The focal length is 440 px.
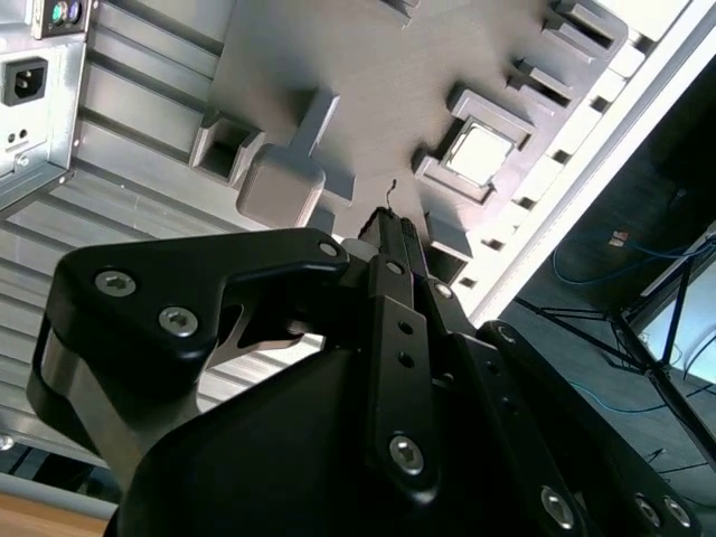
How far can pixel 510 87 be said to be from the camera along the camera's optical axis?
0.922 ft

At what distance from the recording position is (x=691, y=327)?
126.8cm

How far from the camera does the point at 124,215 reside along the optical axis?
0.345 metres

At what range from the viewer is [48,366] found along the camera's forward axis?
0.080 meters

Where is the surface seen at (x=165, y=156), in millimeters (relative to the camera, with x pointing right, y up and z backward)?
(-139, 80, -319)

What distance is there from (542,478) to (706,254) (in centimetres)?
137.1

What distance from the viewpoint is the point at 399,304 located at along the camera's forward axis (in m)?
0.101

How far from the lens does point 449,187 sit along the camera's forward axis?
307 millimetres

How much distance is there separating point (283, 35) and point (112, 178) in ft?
0.553

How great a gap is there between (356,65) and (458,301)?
20.5 cm

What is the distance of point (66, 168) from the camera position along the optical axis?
315mm

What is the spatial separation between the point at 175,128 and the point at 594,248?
1.331 m

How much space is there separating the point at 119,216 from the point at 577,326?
1374 mm

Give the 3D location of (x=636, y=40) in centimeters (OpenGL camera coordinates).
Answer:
(17.4, 14.1, -27.3)

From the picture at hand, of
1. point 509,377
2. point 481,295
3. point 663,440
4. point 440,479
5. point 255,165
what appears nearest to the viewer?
point 440,479

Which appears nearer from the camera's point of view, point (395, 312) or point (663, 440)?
point (395, 312)

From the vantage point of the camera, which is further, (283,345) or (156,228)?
(156,228)

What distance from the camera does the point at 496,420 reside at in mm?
77

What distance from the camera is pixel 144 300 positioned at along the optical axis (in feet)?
0.245

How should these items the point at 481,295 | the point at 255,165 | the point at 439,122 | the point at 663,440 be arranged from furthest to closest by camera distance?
the point at 663,440, the point at 481,295, the point at 439,122, the point at 255,165

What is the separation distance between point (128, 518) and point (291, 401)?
0.091 feet

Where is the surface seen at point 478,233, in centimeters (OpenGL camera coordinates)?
(9.3, 2.5, -34.0)

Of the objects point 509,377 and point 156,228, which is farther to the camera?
point 156,228
